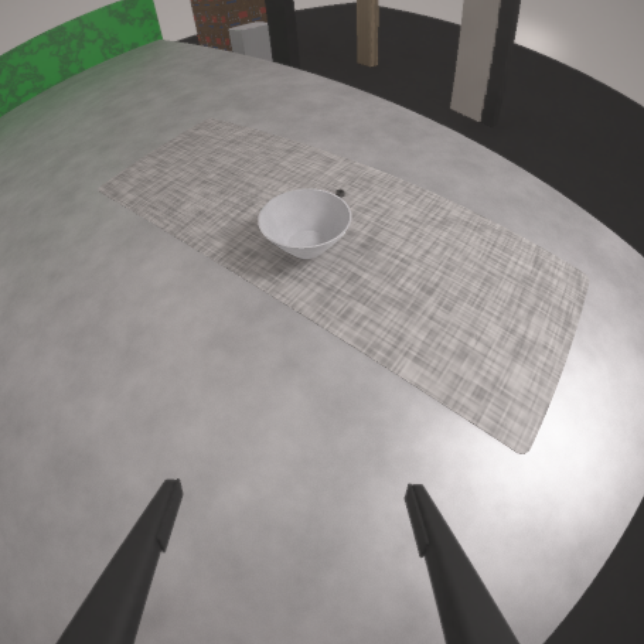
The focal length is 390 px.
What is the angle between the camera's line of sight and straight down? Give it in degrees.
35°
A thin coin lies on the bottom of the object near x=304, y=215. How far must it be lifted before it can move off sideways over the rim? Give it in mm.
35 mm
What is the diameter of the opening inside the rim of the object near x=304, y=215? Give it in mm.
83 mm
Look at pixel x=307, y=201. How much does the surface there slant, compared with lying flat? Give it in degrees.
59°
